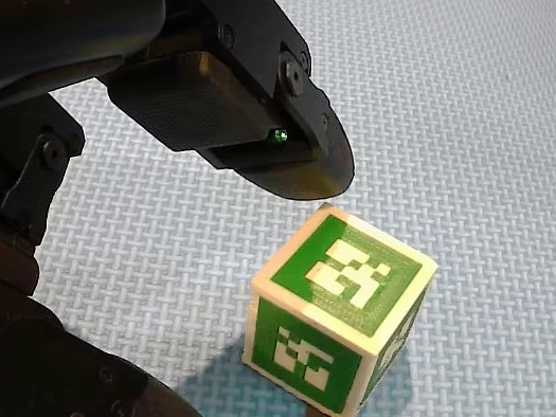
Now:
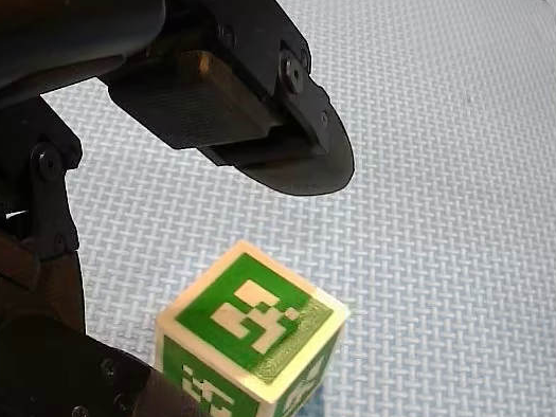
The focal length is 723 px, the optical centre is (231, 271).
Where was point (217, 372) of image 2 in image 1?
[317, 329]
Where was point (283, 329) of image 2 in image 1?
[377, 284]
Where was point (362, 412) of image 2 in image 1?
[447, 370]
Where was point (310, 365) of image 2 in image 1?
[405, 318]
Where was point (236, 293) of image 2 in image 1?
[328, 252]
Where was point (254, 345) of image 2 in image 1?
[352, 300]
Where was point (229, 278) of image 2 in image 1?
[318, 239]
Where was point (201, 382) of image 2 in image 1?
[298, 343]
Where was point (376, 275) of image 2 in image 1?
[444, 240]
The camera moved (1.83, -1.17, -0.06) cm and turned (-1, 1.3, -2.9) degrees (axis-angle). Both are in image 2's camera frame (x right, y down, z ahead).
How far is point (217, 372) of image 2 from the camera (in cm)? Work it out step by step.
Match in image 1: (317, 329)
Lens distortion: small
With the camera's turn undone = (317, 329) rotated by (1, -1.3, 2.9) degrees = (298, 320)
Shift in x = 298 − 217 = 81 px
Pixels from centre = 298 − 231 = 67 px
Depth = (focal length × move right − pixels from centre × move ahead) ÷ shift = (723 × 1.83 − 67 × (-0.06)) ÷ 81 = (1323.09 − (-4.02)) ÷ 81 = 1327.11 ÷ 81 = 16.4 cm
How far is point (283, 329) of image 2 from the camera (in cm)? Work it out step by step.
Match in image 1: (377, 284)
Lens distortion: small
With the camera's turn undone = (377, 284) rotated by (1, -1.3, 2.9) degrees = (359, 278)
Shift in x = 359 − 283 = 76 px
Pixels from centre = 359 − 231 = 128 px
Depth = (focal length × move right − pixels from centre × move ahead) ÷ shift = (723 × 1.83 − 128 × (-0.06)) ÷ 76 = (1323.09 − (-7.68)) ÷ 76 = 1330.77 ÷ 76 = 17.5 cm
